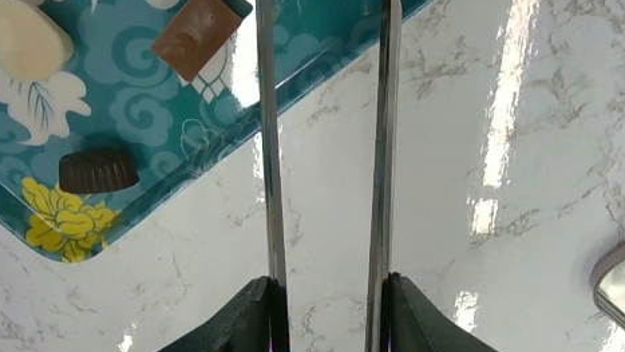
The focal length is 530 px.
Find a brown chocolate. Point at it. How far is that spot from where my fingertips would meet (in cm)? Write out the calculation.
Where the fingertips would meet: pixel (328, 287), depth ~ 14.9 cm
Brown chocolate: pixel (206, 22), depth ~ 21.0 cm
Ahead = object depth - fingertip depth = 21.0 - 14.9 = 6.1 cm
Right of the fingertips ~ -5.0 cm
Down from the fingertips ~ -9.9 cm
Straight-line distance = sqrt(ahead**2 + right**2 + down**2) = sqrt(6.1**2 + (-5.0)**2 + (-9.9)**2) = 12.7 cm
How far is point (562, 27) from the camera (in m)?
0.226
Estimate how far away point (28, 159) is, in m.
0.260
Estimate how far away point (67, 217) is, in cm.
27.8
